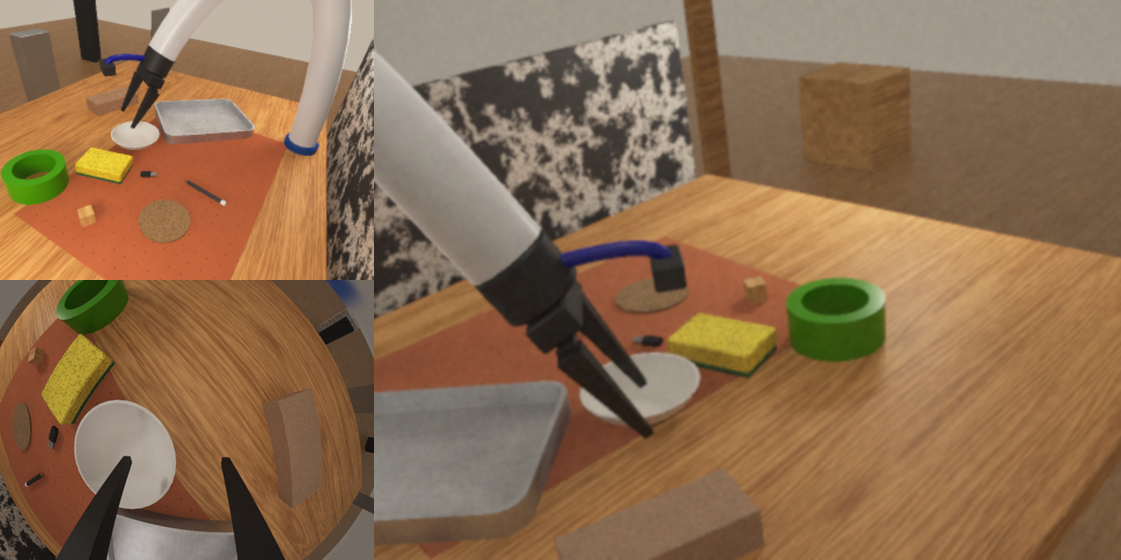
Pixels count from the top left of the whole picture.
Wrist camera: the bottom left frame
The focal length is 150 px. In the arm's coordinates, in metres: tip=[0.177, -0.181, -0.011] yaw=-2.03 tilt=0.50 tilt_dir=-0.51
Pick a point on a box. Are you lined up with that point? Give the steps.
Box: pixel (295, 445)
Spot straight below the gripper: (176, 451)
Error right in the image ≈ 0.136 m
Error up in the image ≈ 0.008 m
Image right, in the arm's axes = (cos(yaw), sin(yaw)) = (cos(-2.03), sin(-2.03)) = (-0.443, -0.896)
Image up, in the arm's axes = (-sin(yaw), cos(yaw)) = (0.896, -0.443)
Move = error right × image right + error up × image up = 0.136 × (-0.443, -0.896) + 0.008 × (0.896, -0.443) = (-0.053, -0.125) m
Goal = tip + move = (0.177, -0.181) + (-0.053, -0.125) = (0.124, -0.306) m
Distance to move = √((-0.053)² + (-0.125)²) = 0.136 m
Lined up (within 0.02 m)? 0.136 ≥ 0.02, so no
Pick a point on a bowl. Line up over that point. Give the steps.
Bowl: pixel (121, 438)
Spot straight below the gripper: (176, 451)
Error right in the image ≈ -0.065 m
Error up in the image ≈ 0.015 m
Image right, in the arm's axes = (cos(yaw), sin(yaw)) = (cos(-2.03), sin(-2.03)) = (-0.443, -0.896)
Image up, in the arm's axes = (-sin(yaw), cos(yaw)) = (0.896, -0.443)
Move = error right × image right + error up × image up = -0.065 × (-0.443, -0.896) + 0.015 × (0.896, -0.443) = (0.042, 0.052) m
Goal = tip + move = (0.177, -0.181) + (0.042, 0.052) = (0.219, -0.129) m
Distance to move = √(0.042² + 0.052²) = 0.067 m
Lined up before the move (within 0.02 m)? 0.067 ≥ 0.02, so no
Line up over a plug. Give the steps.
Plug: pixel (53, 436)
Spot straight below the gripper: (176, 451)
Error right in the image ≈ -0.185 m
Error up in the image ≈ 0.011 m
Image right, in the arm's axes = (cos(yaw), sin(yaw)) = (cos(-2.03), sin(-2.03)) = (-0.443, -0.896)
Image up, in the arm's axes = (-sin(yaw), cos(yaw)) = (0.896, -0.443)
Move = error right × image right + error up × image up = -0.185 × (-0.443, -0.896) + 0.011 × (0.896, -0.443) = (0.092, 0.161) m
Goal = tip + move = (0.177, -0.181) + (0.092, 0.161) = (0.269, -0.020) m
Distance to move = √(0.092² + 0.161²) = 0.185 m
Lined up before the move (within 0.02 m)? 0.185 ≥ 0.02, so no
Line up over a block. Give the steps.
Block: pixel (36, 357)
Spot straight below the gripper: (176, 451)
Error right in the image ≈ -0.250 m
Error up in the image ≈ 0.144 m
Image right, in the arm's axes = (cos(yaw), sin(yaw)) = (cos(-2.03), sin(-2.03)) = (-0.443, -0.896)
Image up, in the arm's axes = (-sin(yaw), cos(yaw)) = (0.896, -0.443)
Move = error right × image right + error up × image up = -0.250 × (-0.443, -0.896) + 0.144 × (0.896, -0.443) = (0.240, 0.160) m
Goal = tip + move = (0.177, -0.181) + (0.240, 0.160) = (0.417, -0.021) m
Distance to move = √(0.240² + 0.160²) = 0.288 m
Lined up before the move (within 0.02 m)? 0.288 ≥ 0.02, so no
